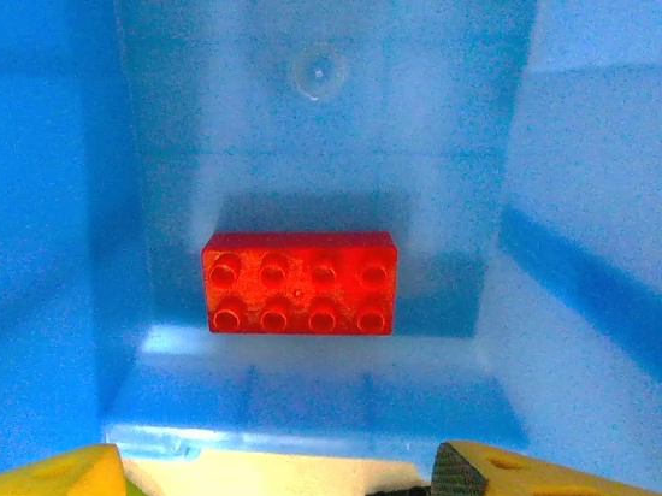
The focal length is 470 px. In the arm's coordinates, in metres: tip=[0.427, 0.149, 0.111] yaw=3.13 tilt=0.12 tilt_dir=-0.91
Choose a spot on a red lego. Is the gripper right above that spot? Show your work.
Red lego: at (299, 283)
Spot straight below the gripper: (292, 319)
Gap right in the image ≈ 0.003 m
Gap up in the image ≈ 0.012 m
Image right, in the arm's axes = (cos(yaw), sin(yaw)) = (cos(3.13), sin(3.13)) = (-1.000, 0.012)
Image up, in the arm's axes = (-sin(yaw), cos(yaw)) = (-0.012, -1.000)
Move = gap right · image right + gap up · image up = 0.003 · (-1.000, 0.012) + 0.012 · (-0.012, -1.000) = (-0.003, -0.012) m
New position = tip + move = (0.427, 0.149) + (-0.003, -0.012) = (0.424, 0.137) m
Length of the move = √((-0.003)² + (-0.012)²) = 0.012 m
Lined up (within 0.02 m)? 0.012 < 0.02, so yes
